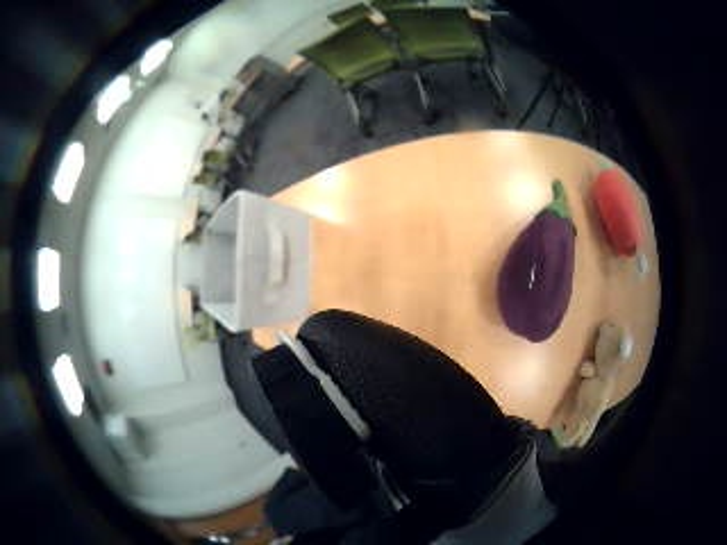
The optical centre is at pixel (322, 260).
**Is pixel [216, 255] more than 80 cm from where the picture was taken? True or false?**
False.

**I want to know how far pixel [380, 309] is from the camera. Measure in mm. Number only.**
265

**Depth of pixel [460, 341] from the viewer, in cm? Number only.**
19

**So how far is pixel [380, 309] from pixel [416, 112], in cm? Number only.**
140

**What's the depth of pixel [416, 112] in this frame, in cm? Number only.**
89

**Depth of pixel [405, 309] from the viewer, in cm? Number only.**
24

